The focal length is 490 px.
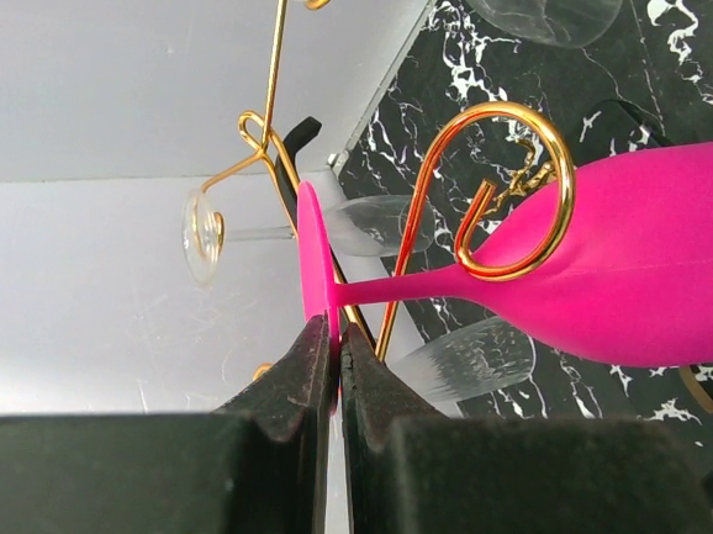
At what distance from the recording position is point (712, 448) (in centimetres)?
34.0

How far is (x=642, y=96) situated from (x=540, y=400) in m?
0.280

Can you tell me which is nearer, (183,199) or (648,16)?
(648,16)

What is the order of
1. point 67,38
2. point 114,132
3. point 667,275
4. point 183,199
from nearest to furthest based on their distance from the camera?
point 667,275
point 67,38
point 114,132
point 183,199

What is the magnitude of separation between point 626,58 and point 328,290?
0.354 meters

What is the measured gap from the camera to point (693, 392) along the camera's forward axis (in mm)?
345

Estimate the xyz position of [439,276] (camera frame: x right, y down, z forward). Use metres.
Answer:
(0.026, 0.003, 0.151)

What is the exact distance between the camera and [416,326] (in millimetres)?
607

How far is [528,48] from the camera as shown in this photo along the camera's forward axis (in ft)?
1.424

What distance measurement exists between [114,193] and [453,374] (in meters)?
0.454

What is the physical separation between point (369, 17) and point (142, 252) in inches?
14.47

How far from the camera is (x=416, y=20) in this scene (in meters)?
0.542

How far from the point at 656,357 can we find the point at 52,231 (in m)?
0.556

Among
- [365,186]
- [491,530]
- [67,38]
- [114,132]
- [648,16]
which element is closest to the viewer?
[491,530]

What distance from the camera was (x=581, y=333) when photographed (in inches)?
5.85

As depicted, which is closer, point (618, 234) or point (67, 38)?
point (618, 234)

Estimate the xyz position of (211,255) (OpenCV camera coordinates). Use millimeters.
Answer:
(-102, -8, 336)

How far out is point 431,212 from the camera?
549 millimetres

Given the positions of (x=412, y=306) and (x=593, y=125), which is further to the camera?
(x=412, y=306)

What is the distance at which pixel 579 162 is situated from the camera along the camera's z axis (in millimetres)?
390

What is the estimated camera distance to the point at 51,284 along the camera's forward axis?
0.478 m

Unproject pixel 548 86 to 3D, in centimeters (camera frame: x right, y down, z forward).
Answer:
(16.7, -15.7, 42.3)

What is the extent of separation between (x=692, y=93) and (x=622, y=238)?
0.273m
